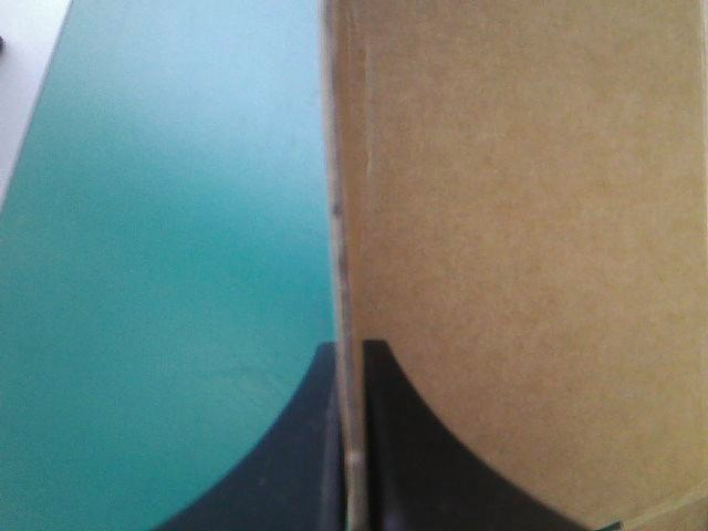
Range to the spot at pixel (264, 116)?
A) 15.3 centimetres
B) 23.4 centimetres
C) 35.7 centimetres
C

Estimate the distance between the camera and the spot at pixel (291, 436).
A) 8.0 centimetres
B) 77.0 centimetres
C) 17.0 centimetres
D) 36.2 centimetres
A

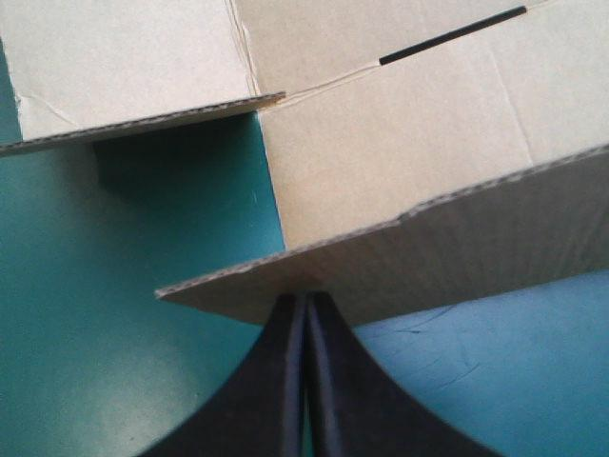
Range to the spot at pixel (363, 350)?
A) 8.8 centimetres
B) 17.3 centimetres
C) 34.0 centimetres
A

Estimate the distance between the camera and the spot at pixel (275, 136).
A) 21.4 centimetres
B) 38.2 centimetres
A

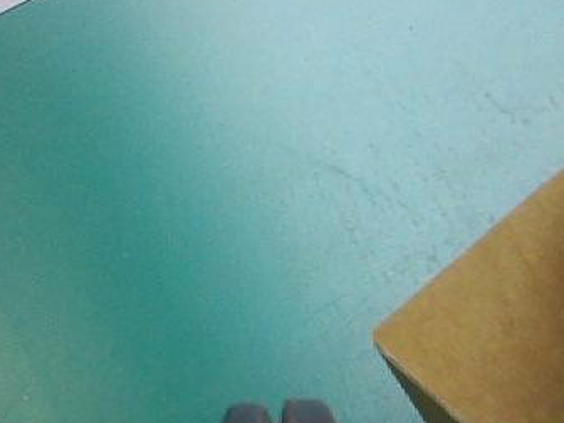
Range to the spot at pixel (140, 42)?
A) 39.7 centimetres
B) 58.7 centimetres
B

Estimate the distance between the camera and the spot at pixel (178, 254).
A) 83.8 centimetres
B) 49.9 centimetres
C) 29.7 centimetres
B

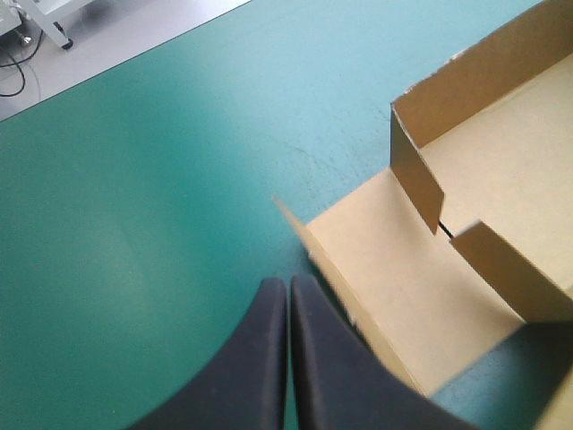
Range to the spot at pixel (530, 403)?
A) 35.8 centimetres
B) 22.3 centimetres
A

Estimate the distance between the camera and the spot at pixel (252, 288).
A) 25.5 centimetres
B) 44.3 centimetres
B

